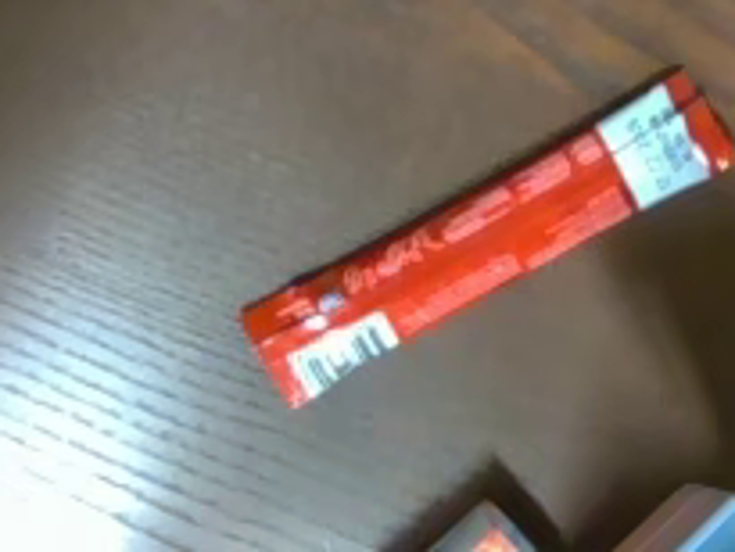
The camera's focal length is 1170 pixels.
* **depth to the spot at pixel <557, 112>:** 35.6 cm
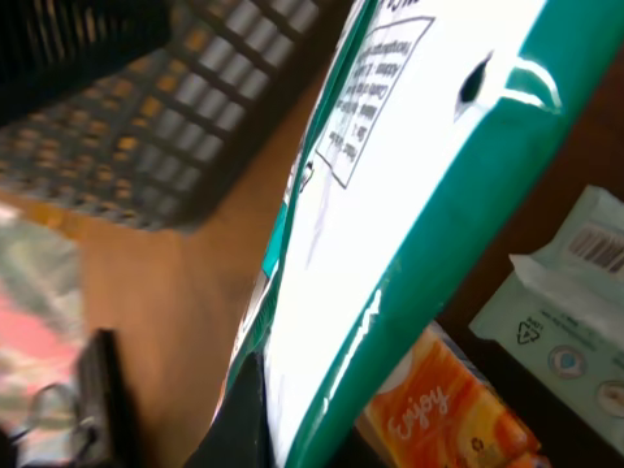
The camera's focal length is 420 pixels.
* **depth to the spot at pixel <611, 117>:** 21.9 cm
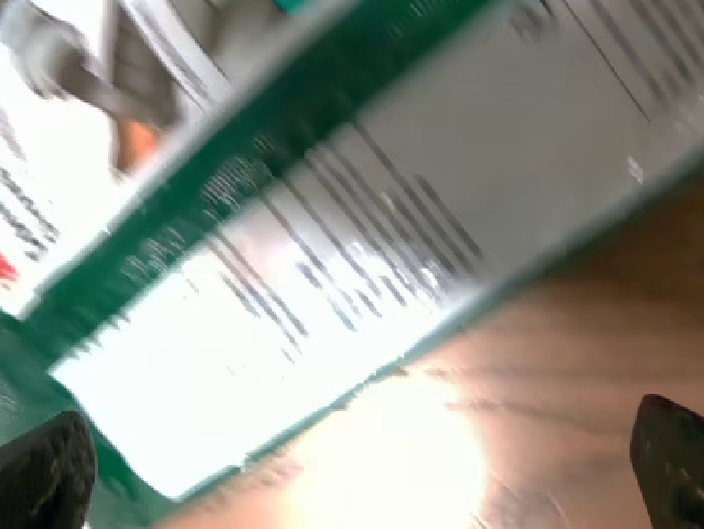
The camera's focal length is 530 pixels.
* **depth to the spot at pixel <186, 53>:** 11.8 cm
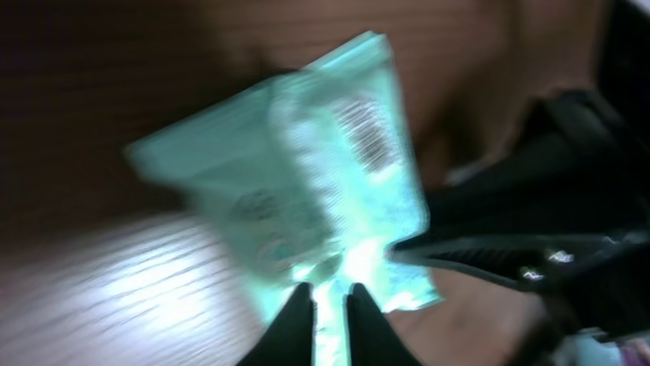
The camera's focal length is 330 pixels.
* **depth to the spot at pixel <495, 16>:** 16.2 cm
